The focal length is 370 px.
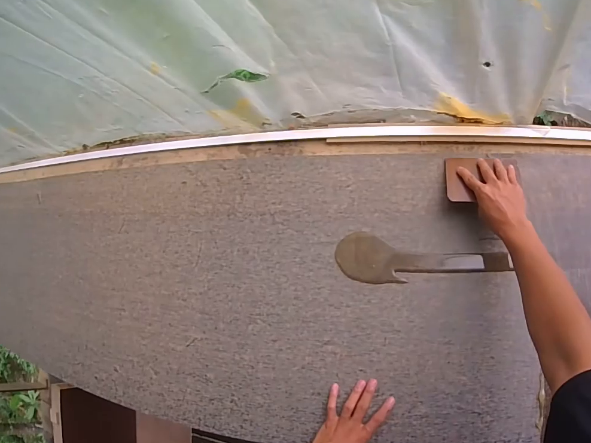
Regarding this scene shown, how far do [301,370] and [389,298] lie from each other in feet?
0.642

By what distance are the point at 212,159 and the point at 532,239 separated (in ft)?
2.046

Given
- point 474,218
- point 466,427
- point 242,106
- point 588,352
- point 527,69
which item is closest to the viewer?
point 588,352

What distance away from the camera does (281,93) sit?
616 mm

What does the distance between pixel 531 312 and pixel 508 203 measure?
18.2 centimetres

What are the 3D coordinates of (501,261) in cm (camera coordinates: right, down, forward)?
(36.5, 7.5, 58.3)

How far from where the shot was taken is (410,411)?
1.703ft

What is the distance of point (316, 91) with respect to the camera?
601 mm

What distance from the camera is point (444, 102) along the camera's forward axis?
1.875ft

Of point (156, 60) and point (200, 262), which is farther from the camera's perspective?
point (200, 262)

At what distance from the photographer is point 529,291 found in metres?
0.384

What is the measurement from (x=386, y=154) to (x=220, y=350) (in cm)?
47.7

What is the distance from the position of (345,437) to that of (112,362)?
518 mm

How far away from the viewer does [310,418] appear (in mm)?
563

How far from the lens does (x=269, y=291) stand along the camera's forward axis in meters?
0.650

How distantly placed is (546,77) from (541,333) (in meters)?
0.364

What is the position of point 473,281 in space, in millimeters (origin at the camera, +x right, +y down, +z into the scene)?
(290, 103, 549)

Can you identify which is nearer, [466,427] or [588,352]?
[588,352]

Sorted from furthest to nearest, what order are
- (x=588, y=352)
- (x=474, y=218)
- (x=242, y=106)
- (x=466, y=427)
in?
(x=242, y=106), (x=474, y=218), (x=466, y=427), (x=588, y=352)

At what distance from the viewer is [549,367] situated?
0.302 meters

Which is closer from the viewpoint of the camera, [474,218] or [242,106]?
[474,218]

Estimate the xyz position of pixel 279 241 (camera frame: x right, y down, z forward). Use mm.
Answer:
(-30, 36, 674)

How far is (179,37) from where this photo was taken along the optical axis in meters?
0.437
